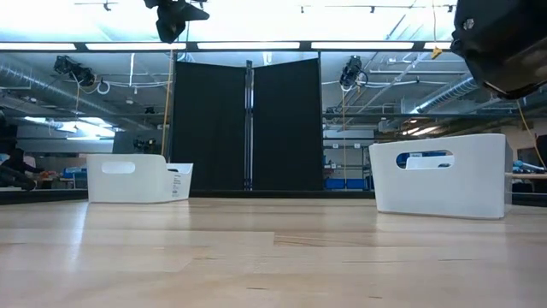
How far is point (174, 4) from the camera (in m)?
0.484
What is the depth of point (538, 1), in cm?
7.5
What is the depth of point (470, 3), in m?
0.136
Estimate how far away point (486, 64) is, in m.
0.142
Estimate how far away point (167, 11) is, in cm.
47.5
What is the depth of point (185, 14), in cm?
47.0
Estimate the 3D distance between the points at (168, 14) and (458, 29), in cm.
46.2
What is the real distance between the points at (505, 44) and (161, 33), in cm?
52.1
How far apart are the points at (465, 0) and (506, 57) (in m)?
0.035
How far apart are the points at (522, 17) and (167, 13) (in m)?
0.488
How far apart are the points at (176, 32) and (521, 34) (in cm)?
54.1
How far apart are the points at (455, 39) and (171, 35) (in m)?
0.515
